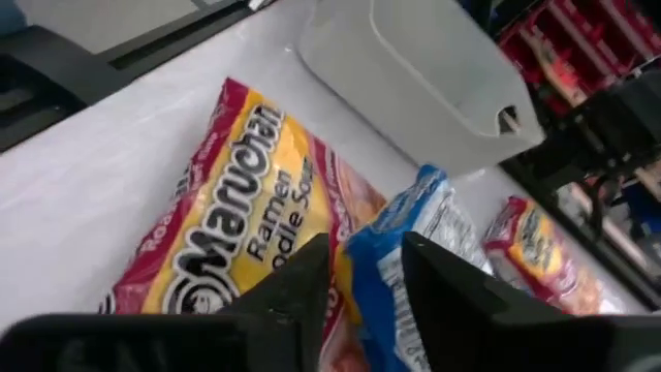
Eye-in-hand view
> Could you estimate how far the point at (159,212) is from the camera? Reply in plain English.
It's 5.6 inches away.
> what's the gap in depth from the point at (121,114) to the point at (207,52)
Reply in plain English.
Around 2.1 inches deeper.
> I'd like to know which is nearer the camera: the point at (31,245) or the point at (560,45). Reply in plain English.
Looks like the point at (31,245).
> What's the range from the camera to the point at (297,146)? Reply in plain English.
The point at (297,146) sits about 5.8 inches away.
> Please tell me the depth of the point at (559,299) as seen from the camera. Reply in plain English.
The camera is 10.0 inches from the point at (559,299).
